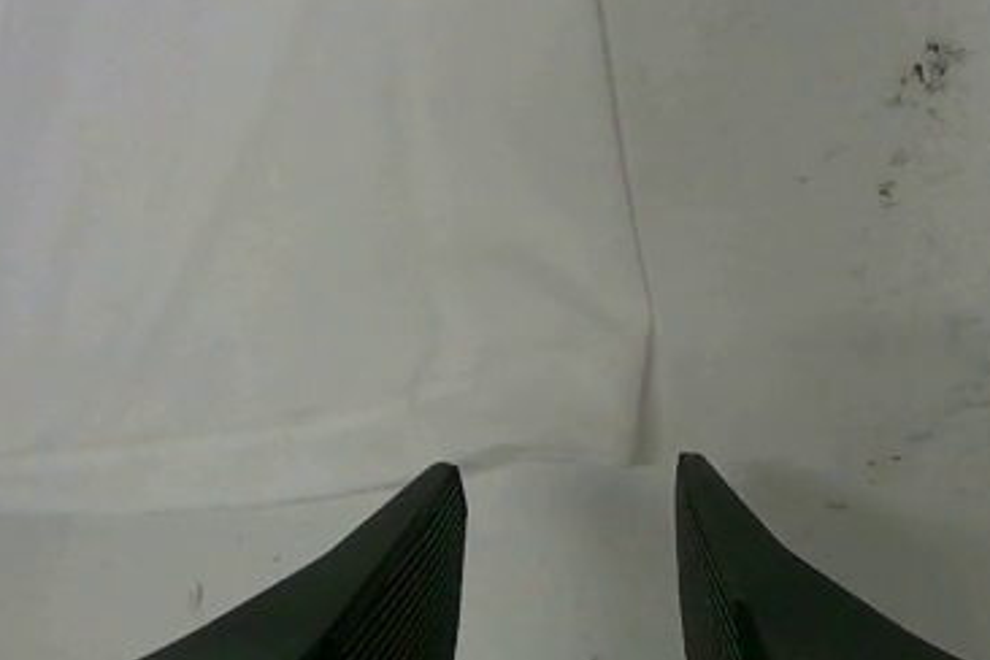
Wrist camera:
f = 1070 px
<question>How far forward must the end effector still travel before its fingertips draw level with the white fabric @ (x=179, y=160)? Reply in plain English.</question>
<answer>Measured along the approach axis, the fingertips are short of the white fabric @ (x=179, y=160) by 10.1 cm.</answer>
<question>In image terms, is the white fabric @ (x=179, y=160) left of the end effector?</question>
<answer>Yes.</answer>
